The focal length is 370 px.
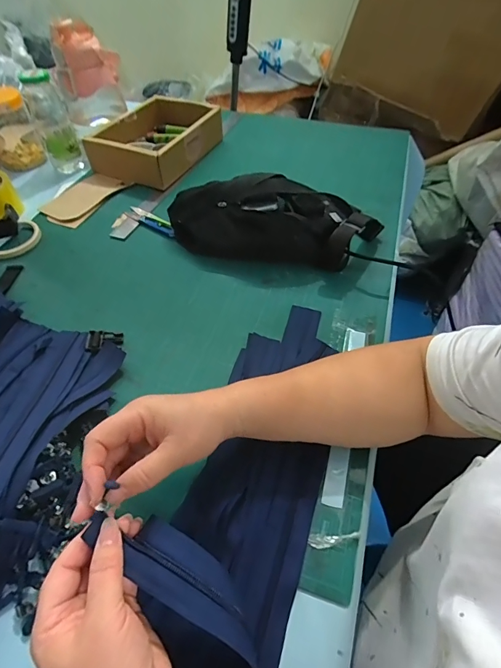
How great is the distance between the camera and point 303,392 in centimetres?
33.0

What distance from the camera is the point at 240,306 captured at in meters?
0.491

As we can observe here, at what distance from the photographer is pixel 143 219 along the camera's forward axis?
622 millimetres

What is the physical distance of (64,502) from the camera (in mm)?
337

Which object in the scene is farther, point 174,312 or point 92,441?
point 174,312

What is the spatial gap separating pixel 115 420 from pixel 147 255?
0.337 meters

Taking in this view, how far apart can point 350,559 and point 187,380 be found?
0.243 meters

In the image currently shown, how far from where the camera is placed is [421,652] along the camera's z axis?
0.908 feet

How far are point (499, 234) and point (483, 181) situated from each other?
0.187 meters

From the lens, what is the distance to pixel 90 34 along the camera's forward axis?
667 millimetres

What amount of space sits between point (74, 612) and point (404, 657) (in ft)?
0.870

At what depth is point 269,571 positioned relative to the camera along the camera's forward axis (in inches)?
12.03

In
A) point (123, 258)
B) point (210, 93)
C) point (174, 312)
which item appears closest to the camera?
point (174, 312)

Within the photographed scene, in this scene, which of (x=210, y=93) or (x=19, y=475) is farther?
(x=210, y=93)

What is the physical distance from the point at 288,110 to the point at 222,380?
162.0 centimetres

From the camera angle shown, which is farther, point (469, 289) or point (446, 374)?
point (469, 289)

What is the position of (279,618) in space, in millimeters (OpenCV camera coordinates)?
(22, 222, 286)

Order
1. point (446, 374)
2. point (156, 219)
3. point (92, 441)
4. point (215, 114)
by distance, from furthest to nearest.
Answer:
1. point (215, 114)
2. point (156, 219)
3. point (446, 374)
4. point (92, 441)

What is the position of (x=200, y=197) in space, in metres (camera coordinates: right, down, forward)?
(-0.074, -0.204, 0.550)

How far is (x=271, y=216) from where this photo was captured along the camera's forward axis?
0.499 m

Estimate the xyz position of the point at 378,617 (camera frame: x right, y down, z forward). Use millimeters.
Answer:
(127, 284, 367)

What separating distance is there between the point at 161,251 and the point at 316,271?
0.778 ft

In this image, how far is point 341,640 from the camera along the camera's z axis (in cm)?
28.1
